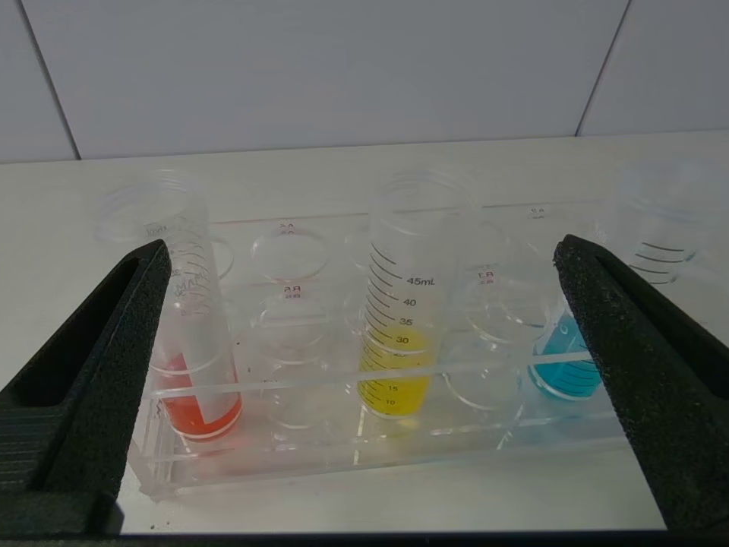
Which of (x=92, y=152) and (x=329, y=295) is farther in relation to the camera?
(x=92, y=152)

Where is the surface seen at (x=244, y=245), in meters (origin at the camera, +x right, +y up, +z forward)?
(-0.076, 0.017, 0.303)

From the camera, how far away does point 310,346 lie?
246 millimetres

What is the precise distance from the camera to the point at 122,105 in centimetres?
33.6

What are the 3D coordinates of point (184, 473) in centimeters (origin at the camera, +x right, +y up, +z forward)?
(-7.5, -8.4, 20.0)

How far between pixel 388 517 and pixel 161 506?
92mm

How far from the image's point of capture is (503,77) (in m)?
0.38

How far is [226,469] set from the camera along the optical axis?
0.667ft

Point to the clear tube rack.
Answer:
[301, 448]

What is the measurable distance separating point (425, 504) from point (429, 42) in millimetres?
295

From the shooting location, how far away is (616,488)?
8.42 inches

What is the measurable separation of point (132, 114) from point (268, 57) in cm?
10.8

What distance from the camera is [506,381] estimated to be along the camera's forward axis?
9.51 inches

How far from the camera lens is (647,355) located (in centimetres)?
8.8

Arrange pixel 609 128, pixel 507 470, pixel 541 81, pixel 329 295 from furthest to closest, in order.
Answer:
1. pixel 609 128
2. pixel 541 81
3. pixel 329 295
4. pixel 507 470

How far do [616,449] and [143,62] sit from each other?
35.5cm

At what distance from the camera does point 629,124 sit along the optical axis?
1.396 ft

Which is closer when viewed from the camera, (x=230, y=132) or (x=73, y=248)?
(x=73, y=248)

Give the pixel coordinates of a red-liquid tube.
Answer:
[199,380]
